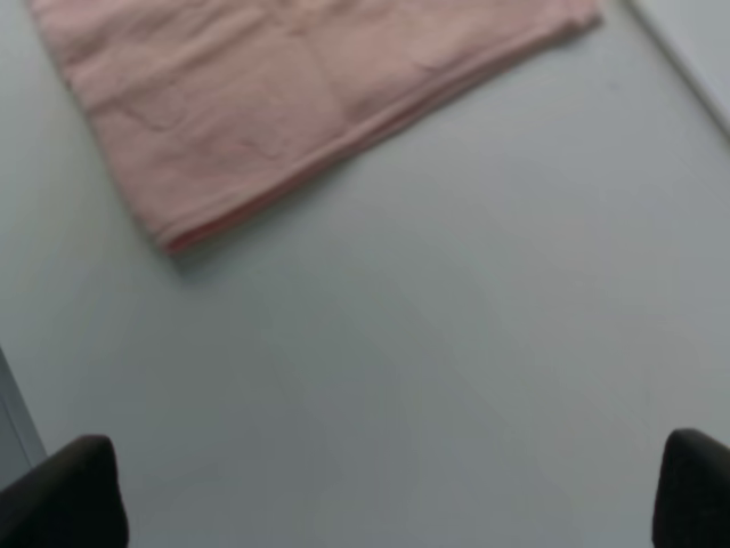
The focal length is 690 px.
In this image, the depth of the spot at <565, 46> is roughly 316 mm.
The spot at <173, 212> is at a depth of 335 mm.
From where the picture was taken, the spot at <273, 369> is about 325 mm away.
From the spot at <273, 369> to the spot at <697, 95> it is 227 mm.
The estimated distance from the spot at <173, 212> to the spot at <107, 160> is 46 mm.
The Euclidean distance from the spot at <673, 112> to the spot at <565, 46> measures 56 mm.
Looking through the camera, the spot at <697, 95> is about 310 mm away.
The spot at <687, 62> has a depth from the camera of 312 mm.
